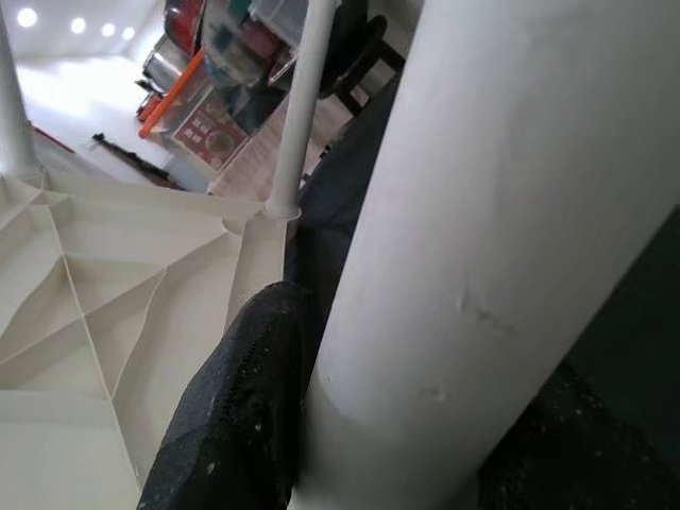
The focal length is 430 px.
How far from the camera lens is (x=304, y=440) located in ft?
0.225

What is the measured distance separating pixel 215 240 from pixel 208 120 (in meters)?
0.881

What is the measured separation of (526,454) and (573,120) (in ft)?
0.145

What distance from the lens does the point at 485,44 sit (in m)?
0.056

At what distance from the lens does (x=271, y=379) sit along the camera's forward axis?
2.43 inches

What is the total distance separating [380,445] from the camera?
0.202 feet

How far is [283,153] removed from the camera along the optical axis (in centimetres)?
54.5

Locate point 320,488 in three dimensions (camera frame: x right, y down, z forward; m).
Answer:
(-0.003, 0.038, 0.068)

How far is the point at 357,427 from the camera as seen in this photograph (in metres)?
0.062

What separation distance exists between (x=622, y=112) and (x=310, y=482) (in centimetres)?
6.8

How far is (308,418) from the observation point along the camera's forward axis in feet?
0.224

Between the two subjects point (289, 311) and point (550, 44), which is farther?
point (289, 311)

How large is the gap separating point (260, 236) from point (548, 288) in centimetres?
46.1

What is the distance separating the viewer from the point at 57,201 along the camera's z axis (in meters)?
0.414

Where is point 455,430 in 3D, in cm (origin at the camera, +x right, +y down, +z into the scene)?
(1.6, 2.5, 5.9)

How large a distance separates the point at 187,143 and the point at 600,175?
4.250 ft

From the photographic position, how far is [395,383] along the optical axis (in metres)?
0.058

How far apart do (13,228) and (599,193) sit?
1.524 feet

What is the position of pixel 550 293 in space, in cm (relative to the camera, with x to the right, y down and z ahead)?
(3.0, 0.6, 6.0)
